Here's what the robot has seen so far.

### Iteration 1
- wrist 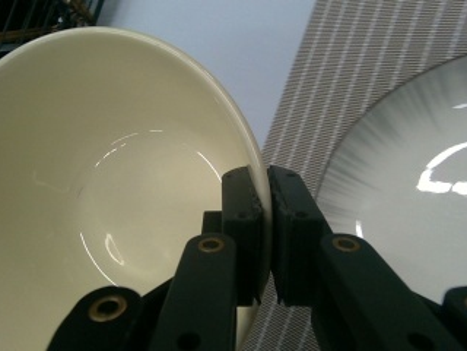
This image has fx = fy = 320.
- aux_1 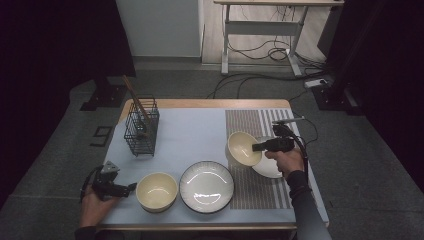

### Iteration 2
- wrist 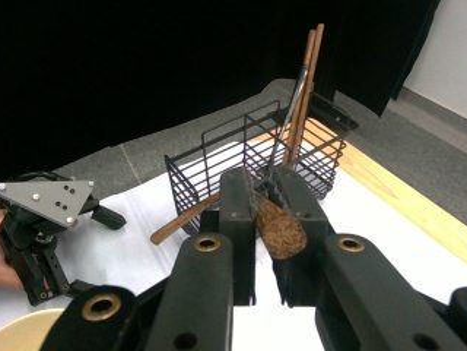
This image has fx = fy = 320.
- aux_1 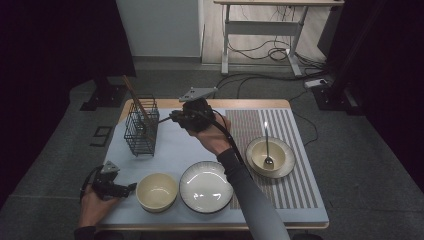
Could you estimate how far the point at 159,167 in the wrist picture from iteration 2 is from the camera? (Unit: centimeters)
Around 131.9 centimeters.

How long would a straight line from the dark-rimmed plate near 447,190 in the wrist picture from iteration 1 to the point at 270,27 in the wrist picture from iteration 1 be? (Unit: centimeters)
~18.6 centimeters

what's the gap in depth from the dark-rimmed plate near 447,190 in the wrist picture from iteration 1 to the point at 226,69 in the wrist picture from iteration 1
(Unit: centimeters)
Estimated 11.5 centimeters.

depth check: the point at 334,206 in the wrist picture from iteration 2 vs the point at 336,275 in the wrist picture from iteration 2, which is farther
The point at 334,206 in the wrist picture from iteration 2 is farther.

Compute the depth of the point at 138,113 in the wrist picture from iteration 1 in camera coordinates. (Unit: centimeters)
Its depth is about 13.2 centimeters.

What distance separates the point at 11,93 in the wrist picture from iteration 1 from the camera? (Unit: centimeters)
Approximately 10.5 centimeters.

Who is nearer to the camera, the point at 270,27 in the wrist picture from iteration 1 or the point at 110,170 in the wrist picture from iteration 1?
The point at 110,170 in the wrist picture from iteration 1 is closest.

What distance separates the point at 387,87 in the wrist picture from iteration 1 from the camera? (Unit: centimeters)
It's about 20.3 centimeters away.

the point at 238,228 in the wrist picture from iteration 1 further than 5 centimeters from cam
yes

